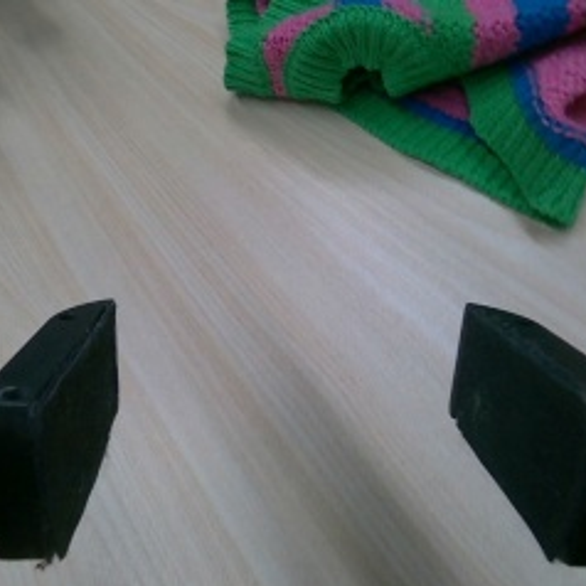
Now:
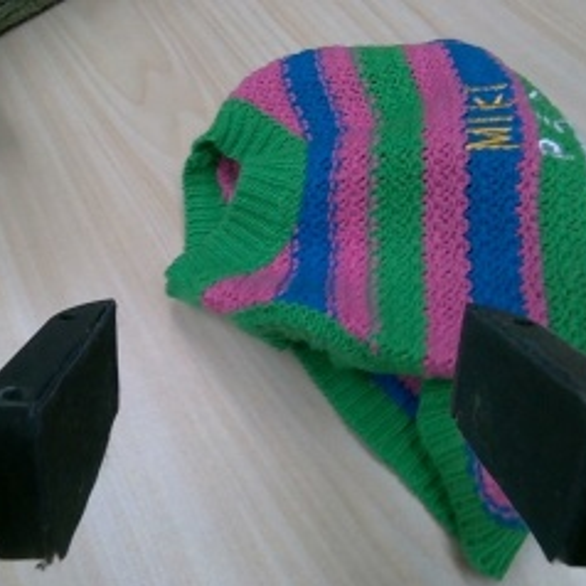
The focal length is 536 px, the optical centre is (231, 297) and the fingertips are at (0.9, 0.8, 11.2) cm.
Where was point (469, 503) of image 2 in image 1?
[530, 160]
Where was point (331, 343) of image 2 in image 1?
[388, 37]
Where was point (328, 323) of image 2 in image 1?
[384, 13]
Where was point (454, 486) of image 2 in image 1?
[515, 158]
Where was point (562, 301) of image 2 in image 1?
out of view
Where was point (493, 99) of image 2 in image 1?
out of view
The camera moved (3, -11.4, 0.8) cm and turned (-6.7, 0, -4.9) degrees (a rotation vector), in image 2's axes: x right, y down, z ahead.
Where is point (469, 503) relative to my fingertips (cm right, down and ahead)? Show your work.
Same point in image 1: (530, 160)
Lens distortion: small
With the camera's turn undone = (530, 160) rotated by (6.7, 0, 4.9) degrees = (554, 118)
Parallax in y = 118 - 503 = -385 px
Pixels from centre = 118 - 297 = -179 px
Depth = (focal length · move down - pixels from centre · move ahead) / parallax = (536 · (-11.4) - (-179) · 0.8) / (-385) = (-6110.4 - (-143.2)) / (-385) = -5967.2 / (-385) = 15.5 cm
Right of the camera = (x - centre x) · depth / focal length = (469 - 231) · 15.5 / 536 = 6.9 cm
Down from the camera = (y - centre y) · depth / focal length = (503 - 297) · 15.5 / 536 = 6.0 cm
Offset = (right, down, depth) - fingertips = (6.9, 6.0, 15.5) - (0.9, 0.8, 11.2) = (6.0, 5.2, 4.3) cm
Between the fingers? no
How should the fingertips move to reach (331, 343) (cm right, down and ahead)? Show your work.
Same point in image 1: (388, 37)
Lens distortion: small
With the camera's turn undone = (388, 37) rotated by (6.7, 0, 4.9) degrees = (424, -30)
Parallax in y = -30 - 343 = -373 px
Pixels from centre = -30 - 297 = -327 px
Depth = (focal length · move down - pixels from centre · move ahead) / parallax = (536 · (-11.4) - (-327) · 0.8) / (-373) = (-6110.4 - (-261.6)) / (-373) = -5848.8 / (-373) = 15.7 cm
Right of the camera = (x - centre x) · depth / focal length = (331 - 231) · 15.7 / 536 = 2.9 cm
Down from the camera = (y - centre y) · depth / focal length = (343 - 297) · 15.7 / 536 = 1.3 cm
Offset = (right, down, depth) - fingertips = (2.9, 1.3, 15.7) - (0.9, 0.8, 11.2) = (2.0, 0.5, 4.5) cm
Between the fingers? no
